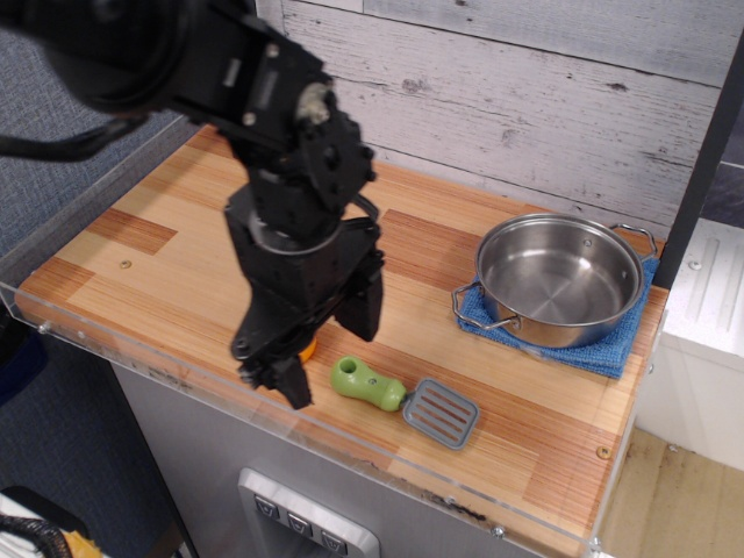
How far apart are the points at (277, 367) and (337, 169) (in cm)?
10.4
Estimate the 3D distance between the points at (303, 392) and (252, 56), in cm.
19.0
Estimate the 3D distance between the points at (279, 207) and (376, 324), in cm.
12.4
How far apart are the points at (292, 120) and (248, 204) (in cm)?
8.7
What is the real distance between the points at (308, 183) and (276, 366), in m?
0.096
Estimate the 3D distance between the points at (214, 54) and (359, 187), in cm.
10.9
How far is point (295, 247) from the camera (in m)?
0.297
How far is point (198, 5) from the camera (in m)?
0.177
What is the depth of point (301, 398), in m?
0.361
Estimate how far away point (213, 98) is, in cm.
21.1
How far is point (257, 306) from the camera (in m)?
0.335
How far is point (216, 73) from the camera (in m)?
0.208
